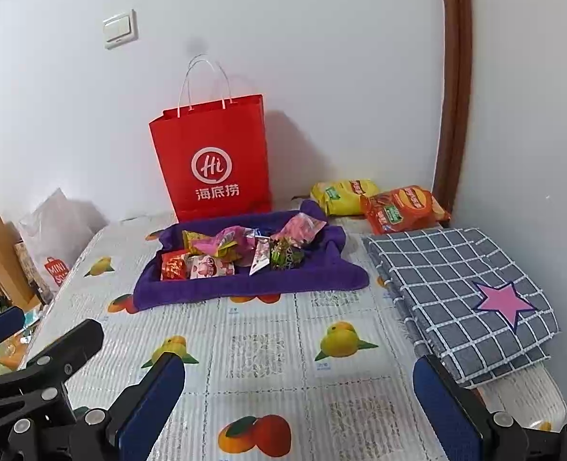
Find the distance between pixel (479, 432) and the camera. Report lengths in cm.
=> Approx. 5.2 centimetres.
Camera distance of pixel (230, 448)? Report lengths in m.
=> Approx. 0.253 metres.
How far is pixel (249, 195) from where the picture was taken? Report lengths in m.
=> Approx. 0.645 metres.
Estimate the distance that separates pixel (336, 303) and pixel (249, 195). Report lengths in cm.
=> Approx. 31.9 centimetres.
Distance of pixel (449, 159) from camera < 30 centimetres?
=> No.
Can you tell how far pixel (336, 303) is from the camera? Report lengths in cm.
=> Approx. 44.0 centimetres.
